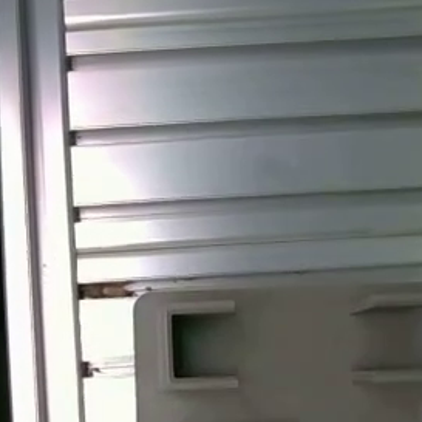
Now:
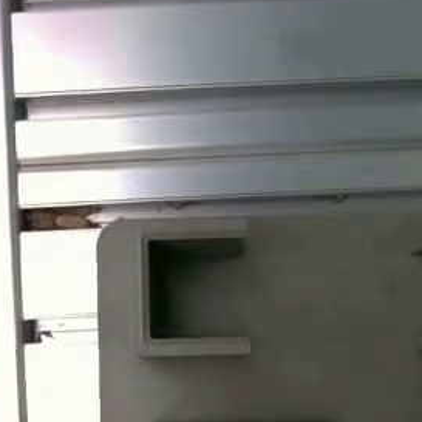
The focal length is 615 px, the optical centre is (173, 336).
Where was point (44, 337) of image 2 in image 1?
[94, 372]
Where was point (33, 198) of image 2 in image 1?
[87, 276]
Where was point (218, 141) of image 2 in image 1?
[215, 235]
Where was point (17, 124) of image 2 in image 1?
[76, 225]
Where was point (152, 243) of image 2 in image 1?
[174, 315]
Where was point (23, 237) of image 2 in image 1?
[81, 304]
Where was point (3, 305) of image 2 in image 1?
[67, 351]
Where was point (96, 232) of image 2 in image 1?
[132, 300]
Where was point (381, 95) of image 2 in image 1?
[328, 201]
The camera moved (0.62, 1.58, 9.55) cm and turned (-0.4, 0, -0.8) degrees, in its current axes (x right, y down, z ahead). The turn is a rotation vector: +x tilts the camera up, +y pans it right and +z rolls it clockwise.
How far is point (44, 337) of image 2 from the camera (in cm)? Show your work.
Match in image 1: (94, 372)
Lens distortion: small
With the camera's turn undone = (94, 372) rotated by (0.4, 0, 0.8) degrees = (94, 367)
Shift in x = 94 − 44 = 50 px
Pixels from centre = 94 − 173 = -79 px
Depth = (focal length × move right − pixels from centre × move ahead) ÷ shift = (615 × 0.62 − (-79) × 9.55) ÷ 50 = (381.3 − (-754.45)) ÷ 50 = 1135.75 ÷ 50 = 22.7 cm
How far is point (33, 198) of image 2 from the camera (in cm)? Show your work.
Match in image 1: (87, 276)
Lens distortion: small
With the camera's turn undone = (87, 276) rotated by (0.4, 0, 0.8) degrees = (88, 270)
Shift in y = 270 − 198 = 72 px
Pixels from centre = 270 − 336 = -66 px
Depth = (focal length × move down − pixels from centre × move ahead) ÷ shift = (615 × 1.58 − (-66) × 9.55) ÷ 72 = (971.7 − (-630.3)) ÷ 72 = 1602 ÷ 72 = 22.2 cm
